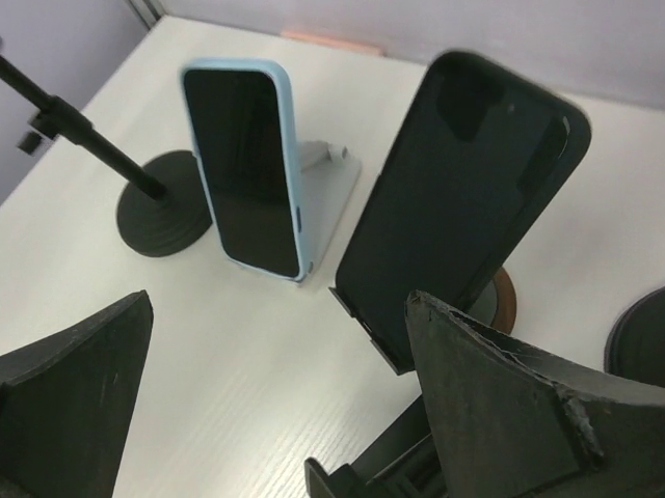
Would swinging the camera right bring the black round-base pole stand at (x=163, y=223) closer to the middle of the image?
no
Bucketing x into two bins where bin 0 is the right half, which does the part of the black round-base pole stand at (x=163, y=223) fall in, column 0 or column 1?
column 1
